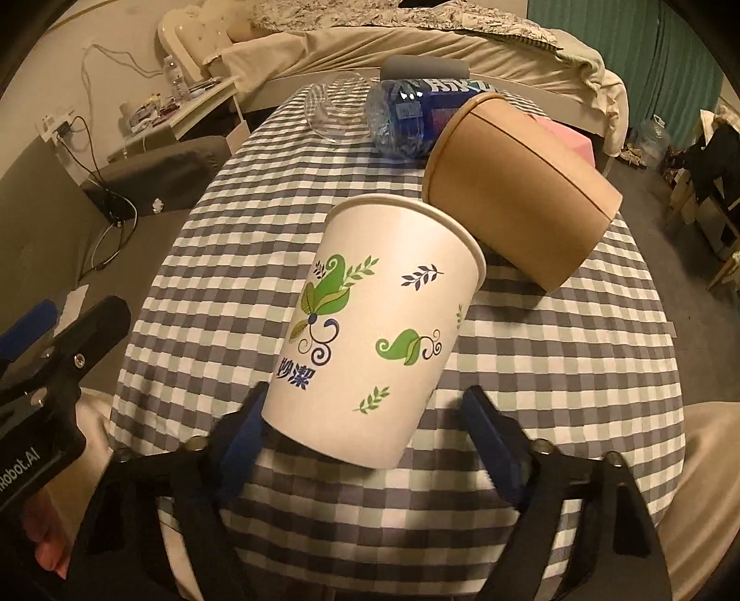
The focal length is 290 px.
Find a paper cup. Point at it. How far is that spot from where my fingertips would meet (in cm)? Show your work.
Where the fingertips would meet: at (372, 388), depth ≈ 12.9 cm
Paper cup: at (397, 272), depth ≈ 8.4 cm
Forward = object depth − fingertip depth = 8.4 − 12.9 = -4.5 cm
Right of the fingertips ≈ 0.7 cm
Down from the fingertips ≈ -4.8 cm
Distance = √(forward² + right² + down²) = √((-4.5)² + 0.7² + (-4.8)²) = 6.6 cm
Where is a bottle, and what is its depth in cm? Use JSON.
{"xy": [407, 113], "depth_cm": 16.9}
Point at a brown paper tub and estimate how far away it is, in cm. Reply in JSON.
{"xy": [499, 174], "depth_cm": 10.9}
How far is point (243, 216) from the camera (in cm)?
19.5
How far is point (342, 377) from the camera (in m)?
0.077
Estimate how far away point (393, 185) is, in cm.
20.0
